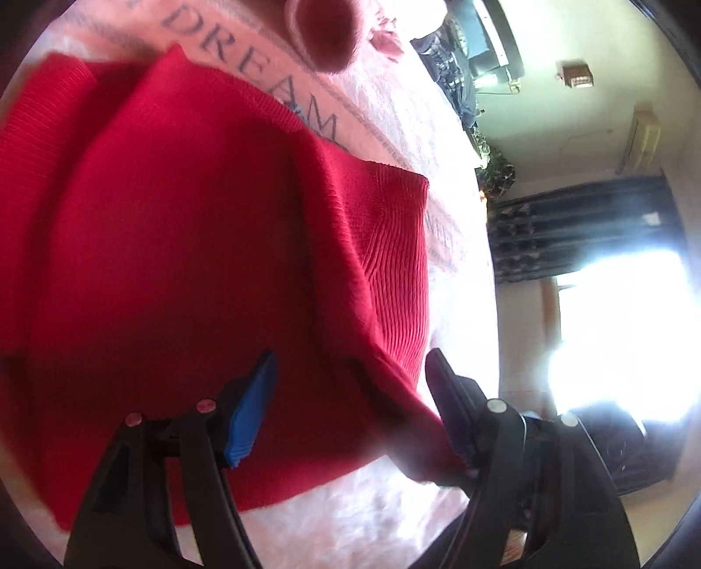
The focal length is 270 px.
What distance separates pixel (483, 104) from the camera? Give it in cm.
roughly 148.0 cm
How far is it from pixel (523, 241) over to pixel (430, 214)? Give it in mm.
roughly 2485 mm
